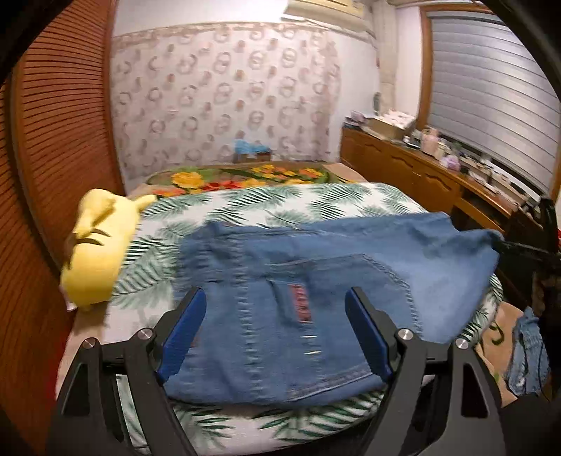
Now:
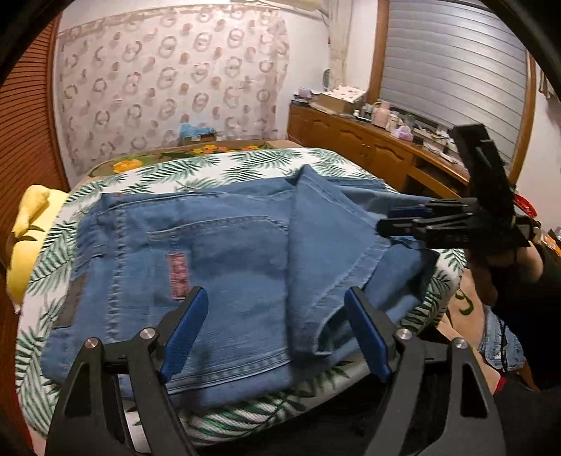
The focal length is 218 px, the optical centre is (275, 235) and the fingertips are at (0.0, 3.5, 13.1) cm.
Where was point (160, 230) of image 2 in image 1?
[278, 263]
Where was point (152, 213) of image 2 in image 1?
[267, 246]
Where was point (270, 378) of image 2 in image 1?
[371, 380]
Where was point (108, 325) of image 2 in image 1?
[245, 345]
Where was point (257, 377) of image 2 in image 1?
[363, 380]
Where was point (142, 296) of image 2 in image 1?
[271, 321]
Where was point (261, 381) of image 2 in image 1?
[367, 382]
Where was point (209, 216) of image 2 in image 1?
[320, 254]
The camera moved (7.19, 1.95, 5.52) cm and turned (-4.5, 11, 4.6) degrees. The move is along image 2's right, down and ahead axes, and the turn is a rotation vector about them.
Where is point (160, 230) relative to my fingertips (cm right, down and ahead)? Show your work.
Match in image 1: (278, 263)
Lens distortion: too large to triangulate
Depth by eye ≈ 19.6 cm
Right of the camera ≈ -11.5 cm
Down from the camera ≈ -0.5 cm
From the fingertips = (right, down, depth) − fingertips = (-11.5, -0.5, 19.6) − (0.0, 3.5, 13.1) = (-11.5, -4.0, 6.5) cm
Would the fingertips close on that exact spot? no
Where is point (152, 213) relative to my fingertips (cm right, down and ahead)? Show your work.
Match in image 1: (267, 246)
Lens distortion: too large to triangulate
Depth by eye ≈ 20.6 cm
Right of the camera ≈ -13.2 cm
Down from the camera ≈ -2.4 cm
From the fingertips = (right, down, depth) − fingertips = (-13.2, -2.4, 20.6) − (0.0, 3.5, 13.1) = (-13.2, -5.9, 7.5) cm
Would the fingertips close on that exact spot? no
